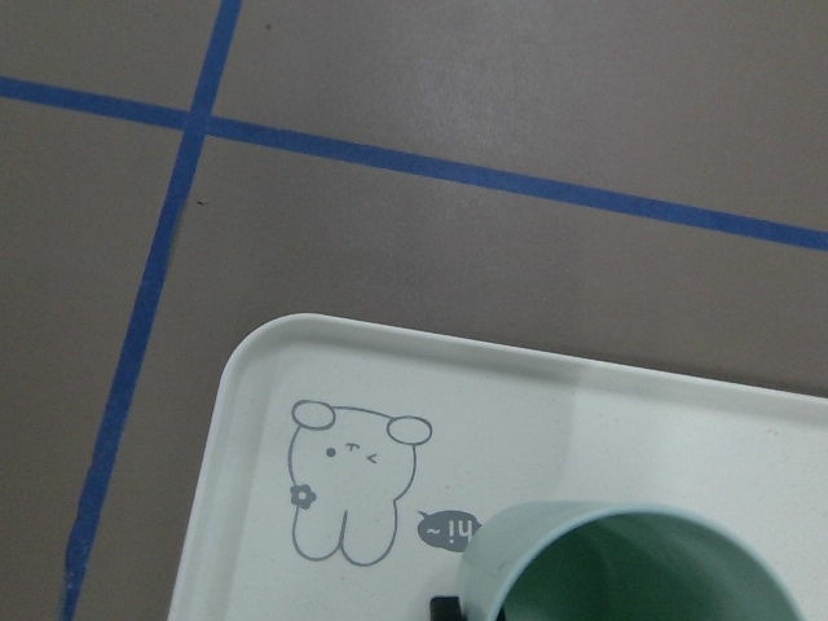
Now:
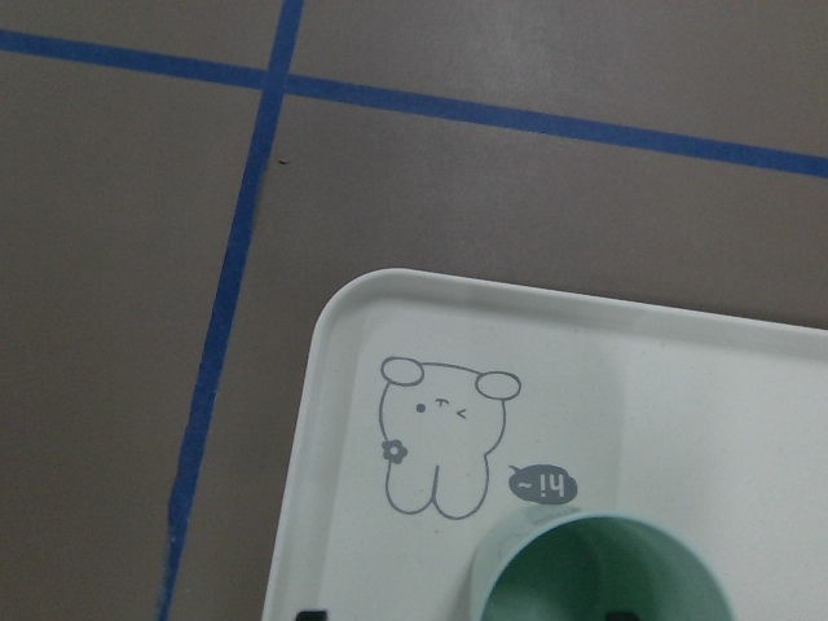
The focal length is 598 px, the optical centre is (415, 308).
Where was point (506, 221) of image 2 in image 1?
[423, 267]
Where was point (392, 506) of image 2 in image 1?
[299, 552]
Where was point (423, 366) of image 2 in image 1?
[335, 410]
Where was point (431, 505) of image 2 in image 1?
[338, 551]
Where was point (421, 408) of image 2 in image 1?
[331, 452]
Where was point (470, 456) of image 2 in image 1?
[378, 501]
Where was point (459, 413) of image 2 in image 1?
[370, 458]
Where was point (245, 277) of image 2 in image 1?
[157, 317]
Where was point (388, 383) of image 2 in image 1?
[299, 427]
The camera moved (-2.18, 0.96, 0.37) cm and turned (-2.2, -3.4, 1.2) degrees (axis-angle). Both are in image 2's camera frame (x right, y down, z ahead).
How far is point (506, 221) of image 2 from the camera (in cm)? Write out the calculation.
In image 1: (423, 267)
Lens distortion: small
Corrected for the turn = (423, 267) rotated by (2.2, 3.4, -1.2) degrees = (458, 243)
Disparity in x = 458 - 506 = -48 px
Pixels from centre = 458 - 415 = 43 px
Depth = (focal length * move right - pixels from centre * move ahead) / disparity = (598 * (-2.18) - 43 * 0.37) / (-48) = (-1303.64 - 15.91) / (-48) = -1319.55 / (-48) = 27.5 cm
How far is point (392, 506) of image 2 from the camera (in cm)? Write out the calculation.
In image 1: (299, 552)
Lens distortion: small
Corrected for the turn = (299, 552) rotated by (2.2, 3.4, -1.2) degrees = (342, 525)
Disparity in x = 342 - 392 = -50 px
Pixels from centre = 342 - 415 = -73 px
Depth = (focal length * move right - pixels from centre * move ahead) / disparity = (598 * (-2.18) - (-73) * 0.37) / (-50) = (-1303.64 - (-27.01)) / (-50) = -1276.63 / (-50) = 25.5 cm
